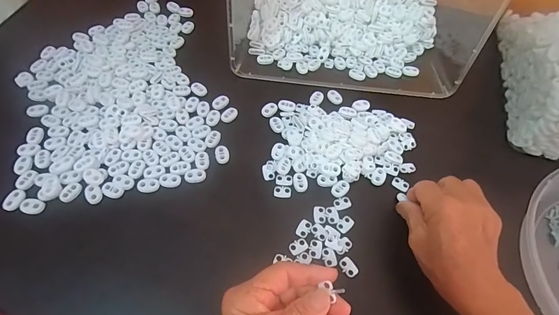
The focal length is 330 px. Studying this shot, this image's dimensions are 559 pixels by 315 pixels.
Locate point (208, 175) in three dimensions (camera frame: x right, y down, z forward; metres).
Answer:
(-0.079, 0.020, 0.366)

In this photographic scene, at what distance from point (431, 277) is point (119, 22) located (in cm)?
50.8

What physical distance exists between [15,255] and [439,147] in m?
0.47

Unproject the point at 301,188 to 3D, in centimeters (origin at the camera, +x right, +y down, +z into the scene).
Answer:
(2.4, 3.4, 36.2)

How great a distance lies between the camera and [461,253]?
264 millimetres

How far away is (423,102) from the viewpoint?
17.30 inches

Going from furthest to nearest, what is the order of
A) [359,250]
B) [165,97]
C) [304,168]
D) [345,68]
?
[345,68], [165,97], [304,168], [359,250]

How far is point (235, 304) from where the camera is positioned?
238 millimetres

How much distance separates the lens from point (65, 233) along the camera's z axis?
33.7cm

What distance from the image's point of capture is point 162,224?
0.34 meters

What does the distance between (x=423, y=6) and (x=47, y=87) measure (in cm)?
51.8

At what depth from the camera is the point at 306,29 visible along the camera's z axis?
46.9 centimetres

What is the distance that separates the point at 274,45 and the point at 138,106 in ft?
0.66

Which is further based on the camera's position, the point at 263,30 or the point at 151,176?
the point at 263,30

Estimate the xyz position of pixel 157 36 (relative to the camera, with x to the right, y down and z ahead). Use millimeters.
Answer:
(-175, -173, 471)

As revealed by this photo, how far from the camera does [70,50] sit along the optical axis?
1.454ft

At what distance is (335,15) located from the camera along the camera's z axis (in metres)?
0.47

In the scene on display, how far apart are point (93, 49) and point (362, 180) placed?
0.39 m

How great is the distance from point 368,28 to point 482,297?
36.3 centimetres

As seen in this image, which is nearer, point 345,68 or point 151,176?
point 151,176

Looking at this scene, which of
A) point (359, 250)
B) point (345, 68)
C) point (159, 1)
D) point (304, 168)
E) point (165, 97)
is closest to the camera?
point (359, 250)

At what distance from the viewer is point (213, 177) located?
14.37 inches
